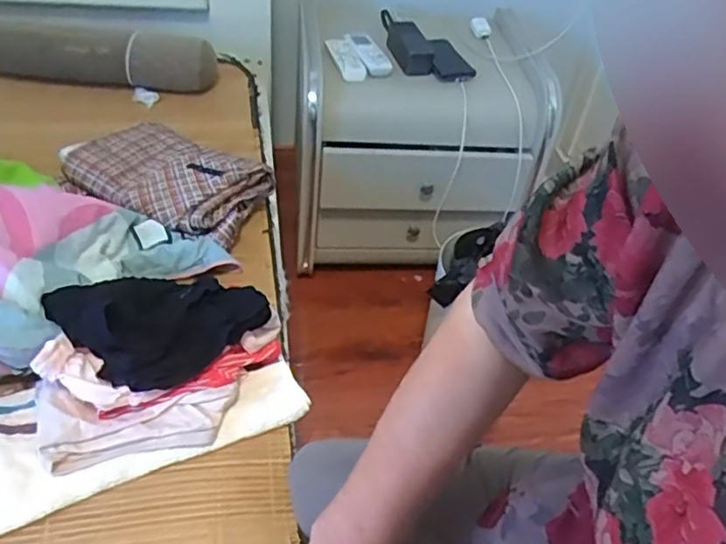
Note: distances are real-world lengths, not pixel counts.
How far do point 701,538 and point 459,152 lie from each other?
3.214 feet

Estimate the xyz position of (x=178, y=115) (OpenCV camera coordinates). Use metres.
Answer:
(-0.317, -0.268, 1.073)

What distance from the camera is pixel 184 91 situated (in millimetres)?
1154

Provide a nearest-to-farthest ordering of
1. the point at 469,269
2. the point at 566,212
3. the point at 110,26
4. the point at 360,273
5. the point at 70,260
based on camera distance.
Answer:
the point at 566,212 → the point at 70,260 → the point at 469,269 → the point at 110,26 → the point at 360,273

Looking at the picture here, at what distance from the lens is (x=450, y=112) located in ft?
3.987

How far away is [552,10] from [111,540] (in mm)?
1307

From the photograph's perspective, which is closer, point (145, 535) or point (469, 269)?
point (145, 535)

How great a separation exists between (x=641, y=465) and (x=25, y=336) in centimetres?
52.9

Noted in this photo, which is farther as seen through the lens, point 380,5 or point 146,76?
point 380,5

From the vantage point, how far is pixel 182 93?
3.742 ft

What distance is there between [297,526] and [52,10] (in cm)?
113.0

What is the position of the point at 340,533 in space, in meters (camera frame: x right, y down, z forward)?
(-0.015, 0.179, 0.428)

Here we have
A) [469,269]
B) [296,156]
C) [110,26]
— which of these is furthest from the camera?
[296,156]

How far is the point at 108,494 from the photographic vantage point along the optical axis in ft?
1.888

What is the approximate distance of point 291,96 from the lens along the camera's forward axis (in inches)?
57.55

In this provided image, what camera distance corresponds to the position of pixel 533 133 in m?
1.206

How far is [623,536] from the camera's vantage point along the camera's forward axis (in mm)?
299

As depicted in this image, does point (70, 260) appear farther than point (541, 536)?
Yes

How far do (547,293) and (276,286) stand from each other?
0.504 m

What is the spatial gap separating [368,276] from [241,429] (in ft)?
2.605

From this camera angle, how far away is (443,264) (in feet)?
3.756

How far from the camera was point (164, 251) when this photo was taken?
76.6 cm

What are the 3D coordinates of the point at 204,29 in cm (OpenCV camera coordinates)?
(-31.8, -48.6, 125.2)
